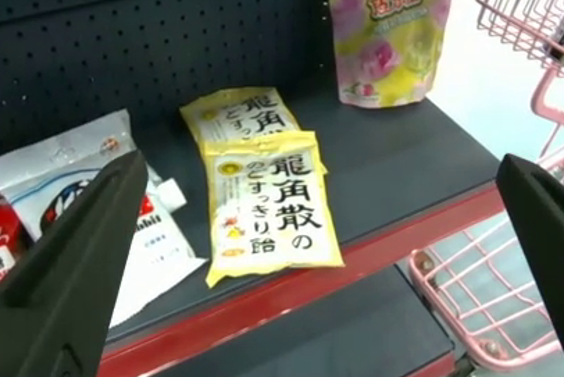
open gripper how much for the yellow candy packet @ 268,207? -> Approximately 4.7 inches.
